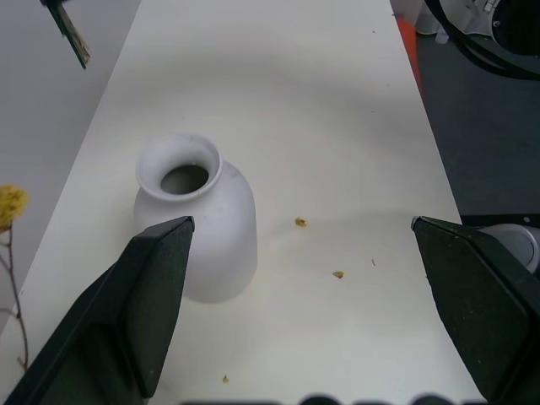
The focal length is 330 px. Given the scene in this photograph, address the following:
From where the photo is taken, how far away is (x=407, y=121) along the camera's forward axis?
38.1 cm

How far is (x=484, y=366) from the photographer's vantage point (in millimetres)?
71

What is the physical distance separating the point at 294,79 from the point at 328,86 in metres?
0.043

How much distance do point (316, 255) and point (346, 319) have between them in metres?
0.059

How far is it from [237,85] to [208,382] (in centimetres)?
32.3

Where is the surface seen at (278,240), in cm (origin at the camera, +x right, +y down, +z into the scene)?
(0.8, 3.3, 30.5)

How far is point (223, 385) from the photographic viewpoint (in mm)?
246

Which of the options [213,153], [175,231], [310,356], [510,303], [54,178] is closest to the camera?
[510,303]

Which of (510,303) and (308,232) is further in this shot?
(308,232)

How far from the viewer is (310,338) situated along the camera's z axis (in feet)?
0.863

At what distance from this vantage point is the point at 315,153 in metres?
0.356

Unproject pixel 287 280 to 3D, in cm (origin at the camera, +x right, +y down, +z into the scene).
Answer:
(1.5, 6.6, 28.6)

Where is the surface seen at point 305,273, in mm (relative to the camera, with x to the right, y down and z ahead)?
(30, 61, 289)

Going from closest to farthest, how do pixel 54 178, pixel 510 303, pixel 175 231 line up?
pixel 510 303 < pixel 175 231 < pixel 54 178

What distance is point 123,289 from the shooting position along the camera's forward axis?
6.3 centimetres

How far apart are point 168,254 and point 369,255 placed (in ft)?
0.807

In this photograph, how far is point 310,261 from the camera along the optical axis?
11.62 inches

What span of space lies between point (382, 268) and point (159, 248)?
252 millimetres

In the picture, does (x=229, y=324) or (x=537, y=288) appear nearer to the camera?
(x=537, y=288)

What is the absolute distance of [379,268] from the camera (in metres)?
0.291

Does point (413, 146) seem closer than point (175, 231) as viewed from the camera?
No

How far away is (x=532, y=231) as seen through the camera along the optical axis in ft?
1.265

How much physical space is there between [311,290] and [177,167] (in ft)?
0.519
